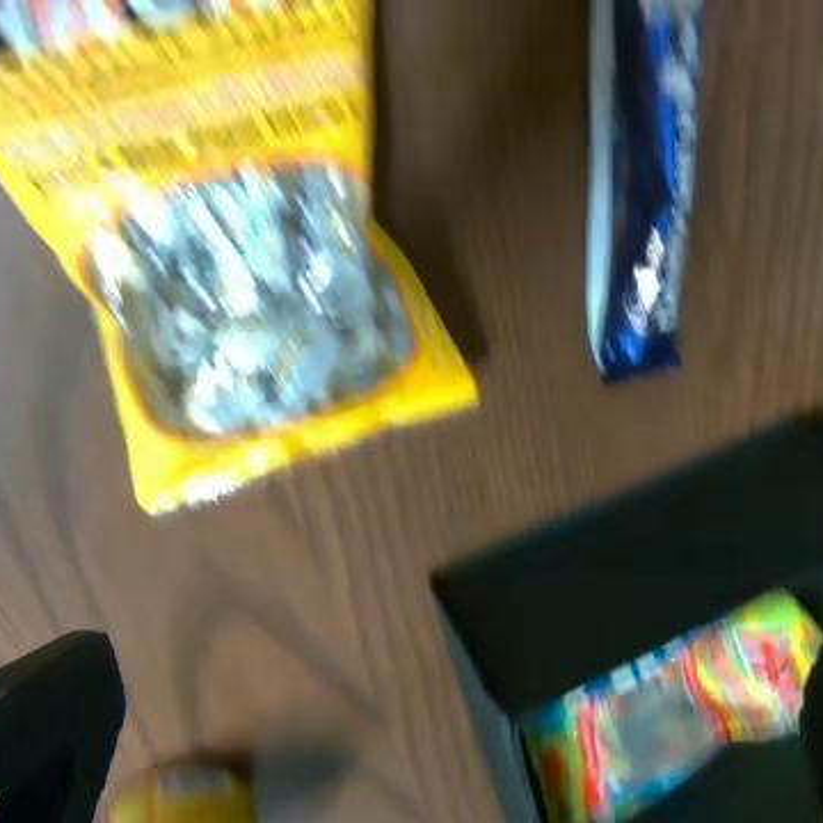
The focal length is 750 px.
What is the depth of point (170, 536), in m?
0.254
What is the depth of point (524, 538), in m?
0.311
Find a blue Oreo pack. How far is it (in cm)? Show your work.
Location: (625, 225)
Endpoints: (591, 190), (693, 191)
Size in the image = sqrt((693 - 591)**2 + (191 - 190)**2) = 102 px
Physical size ~ 3.5 cm
Depth = focal length * physical size / size in the image = 750 * 3.5 / 102 = 25.7 cm
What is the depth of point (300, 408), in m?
0.219
